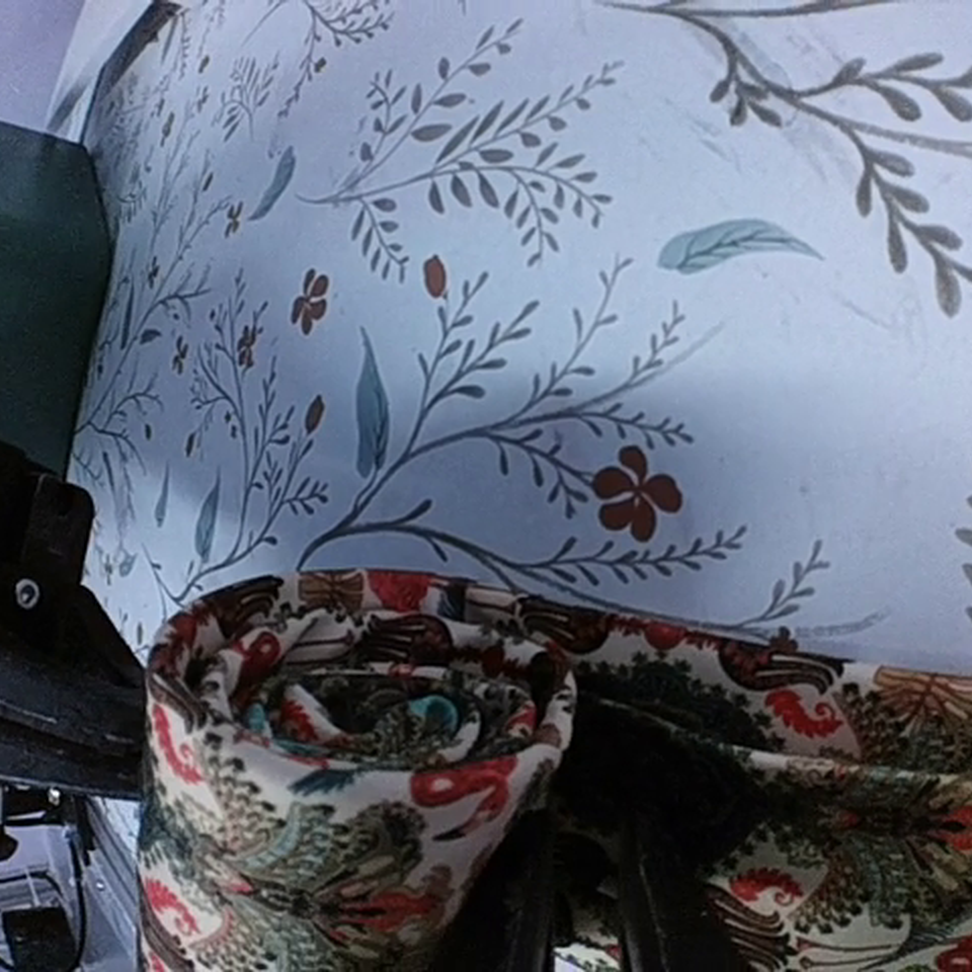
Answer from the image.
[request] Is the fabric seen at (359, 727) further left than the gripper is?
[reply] yes
